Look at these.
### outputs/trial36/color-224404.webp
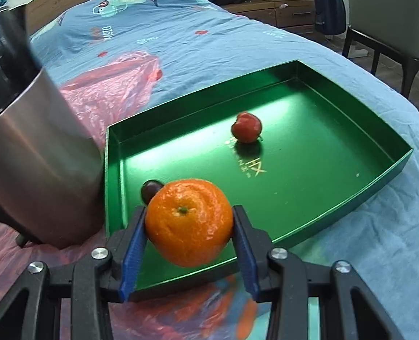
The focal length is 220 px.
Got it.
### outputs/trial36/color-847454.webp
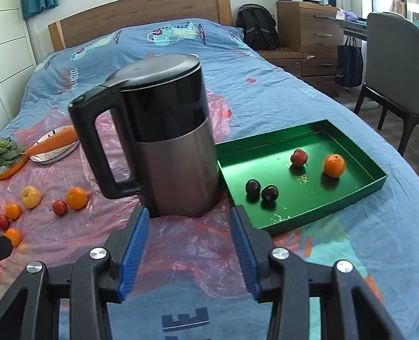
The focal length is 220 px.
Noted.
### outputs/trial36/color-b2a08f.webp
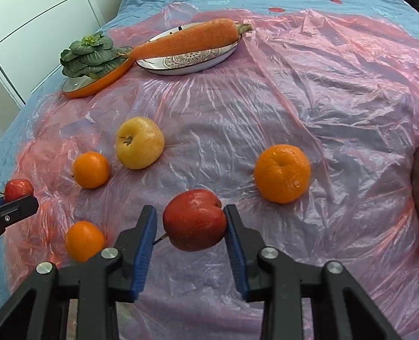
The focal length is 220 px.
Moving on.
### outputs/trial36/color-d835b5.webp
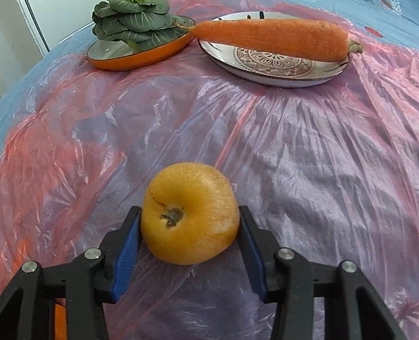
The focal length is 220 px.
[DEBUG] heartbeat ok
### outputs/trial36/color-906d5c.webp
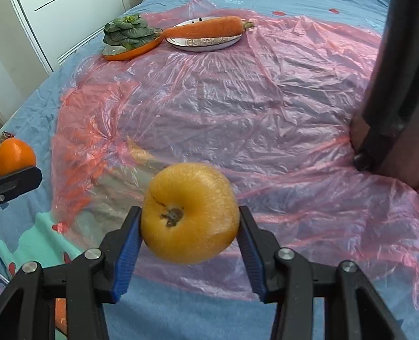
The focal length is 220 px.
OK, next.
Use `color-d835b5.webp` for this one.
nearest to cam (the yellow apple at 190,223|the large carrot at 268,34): yellow apple
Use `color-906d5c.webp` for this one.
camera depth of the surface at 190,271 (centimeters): 18.8
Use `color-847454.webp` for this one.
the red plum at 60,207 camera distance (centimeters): 36.8
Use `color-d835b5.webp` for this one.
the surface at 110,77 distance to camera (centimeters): 23.8
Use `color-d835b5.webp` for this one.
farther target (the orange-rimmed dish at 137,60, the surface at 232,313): orange-rimmed dish at 137,60
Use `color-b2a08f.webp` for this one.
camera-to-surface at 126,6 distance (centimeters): 81.4
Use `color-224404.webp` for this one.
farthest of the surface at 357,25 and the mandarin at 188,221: surface at 357,25
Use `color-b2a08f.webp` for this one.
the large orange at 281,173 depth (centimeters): 15.4
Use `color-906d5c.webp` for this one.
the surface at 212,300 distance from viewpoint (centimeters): 17.0
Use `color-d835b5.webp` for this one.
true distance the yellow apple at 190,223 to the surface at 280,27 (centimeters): 21.9
